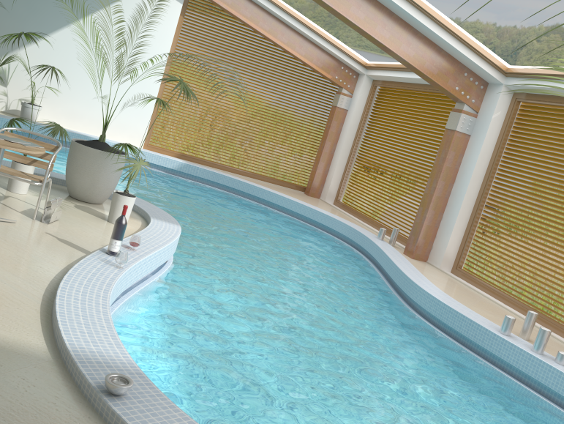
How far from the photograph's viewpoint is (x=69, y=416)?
297cm

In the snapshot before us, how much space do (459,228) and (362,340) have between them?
4653 millimetres

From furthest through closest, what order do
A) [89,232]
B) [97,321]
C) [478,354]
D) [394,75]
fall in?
[394,75] > [478,354] > [89,232] > [97,321]

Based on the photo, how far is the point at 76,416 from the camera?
2.99 m

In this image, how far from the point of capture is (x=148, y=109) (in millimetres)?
14108

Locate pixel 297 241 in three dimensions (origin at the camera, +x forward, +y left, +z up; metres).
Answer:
(10.62, -0.25, -0.48)

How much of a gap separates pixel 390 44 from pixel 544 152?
2763 millimetres

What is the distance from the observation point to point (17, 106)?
13.3 m

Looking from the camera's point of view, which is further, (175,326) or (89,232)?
(89,232)

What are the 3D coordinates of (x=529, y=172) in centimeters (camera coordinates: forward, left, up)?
(981, -368, 59)

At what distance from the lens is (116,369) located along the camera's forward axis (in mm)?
3396

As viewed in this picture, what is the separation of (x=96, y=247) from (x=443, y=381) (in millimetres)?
3368

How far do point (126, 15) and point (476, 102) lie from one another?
24.5ft

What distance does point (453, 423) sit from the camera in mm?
5061

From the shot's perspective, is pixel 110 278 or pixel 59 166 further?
pixel 59 166

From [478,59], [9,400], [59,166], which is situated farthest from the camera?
[59,166]

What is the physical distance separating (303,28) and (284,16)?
1.71 ft

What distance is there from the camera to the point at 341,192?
49.6ft

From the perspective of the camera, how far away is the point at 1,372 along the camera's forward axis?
315 cm

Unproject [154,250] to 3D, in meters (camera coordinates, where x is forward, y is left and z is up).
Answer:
(5.95, 1.17, -0.36)

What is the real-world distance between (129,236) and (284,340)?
1972mm

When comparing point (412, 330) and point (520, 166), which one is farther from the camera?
point (520, 166)

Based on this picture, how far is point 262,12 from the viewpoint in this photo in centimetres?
1406
